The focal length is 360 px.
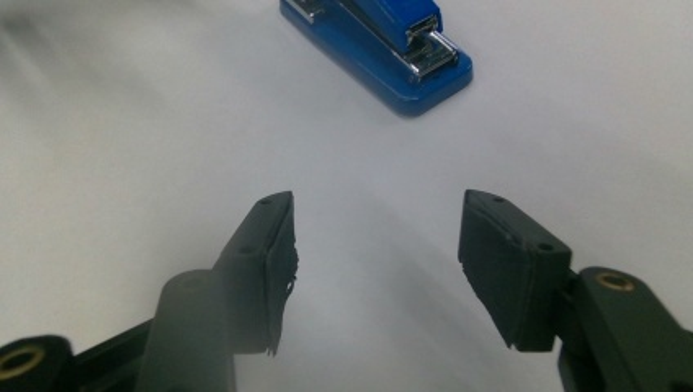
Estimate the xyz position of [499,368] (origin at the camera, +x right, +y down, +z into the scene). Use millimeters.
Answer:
(53, 60, 121)

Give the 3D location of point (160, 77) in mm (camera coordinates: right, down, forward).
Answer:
(-111, -71, 213)

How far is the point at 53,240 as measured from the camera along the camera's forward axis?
0.544ft

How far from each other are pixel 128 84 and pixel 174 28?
0.052 m

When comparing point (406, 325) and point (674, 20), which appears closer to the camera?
point (406, 325)

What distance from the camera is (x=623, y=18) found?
194 millimetres

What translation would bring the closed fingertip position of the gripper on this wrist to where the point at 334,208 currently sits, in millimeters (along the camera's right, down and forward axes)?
(-14, -1, 46)

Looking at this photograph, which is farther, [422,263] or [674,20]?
[674,20]

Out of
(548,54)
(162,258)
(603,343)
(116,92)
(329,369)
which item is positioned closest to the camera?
(603,343)

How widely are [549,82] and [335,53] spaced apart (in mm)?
113

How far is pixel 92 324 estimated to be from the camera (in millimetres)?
145

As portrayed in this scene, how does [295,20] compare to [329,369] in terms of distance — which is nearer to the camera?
[329,369]

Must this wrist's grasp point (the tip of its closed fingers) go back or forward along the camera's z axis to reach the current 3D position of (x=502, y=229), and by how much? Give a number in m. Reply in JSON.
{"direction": "back", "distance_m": 0.036}

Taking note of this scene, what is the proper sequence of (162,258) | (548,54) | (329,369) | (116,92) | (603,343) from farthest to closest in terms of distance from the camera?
1. (116,92)
2. (548,54)
3. (162,258)
4. (329,369)
5. (603,343)

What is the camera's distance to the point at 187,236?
0.160m

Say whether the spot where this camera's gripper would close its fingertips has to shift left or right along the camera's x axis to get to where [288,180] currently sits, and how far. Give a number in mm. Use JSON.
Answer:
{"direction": "left", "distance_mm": 36}

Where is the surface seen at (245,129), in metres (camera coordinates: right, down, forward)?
(-0.052, -0.034, 0.185)

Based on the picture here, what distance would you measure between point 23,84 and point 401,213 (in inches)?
9.89

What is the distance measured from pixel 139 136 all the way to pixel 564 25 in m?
0.242

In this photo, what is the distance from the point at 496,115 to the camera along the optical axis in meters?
0.172

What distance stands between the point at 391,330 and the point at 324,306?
0.027m

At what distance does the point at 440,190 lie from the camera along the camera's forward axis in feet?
0.514

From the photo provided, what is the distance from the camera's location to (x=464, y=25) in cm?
20.5

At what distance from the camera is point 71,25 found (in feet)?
0.820

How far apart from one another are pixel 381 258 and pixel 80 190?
0.155 m

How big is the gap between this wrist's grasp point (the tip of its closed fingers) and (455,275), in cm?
4.9

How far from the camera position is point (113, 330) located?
0.467 feet
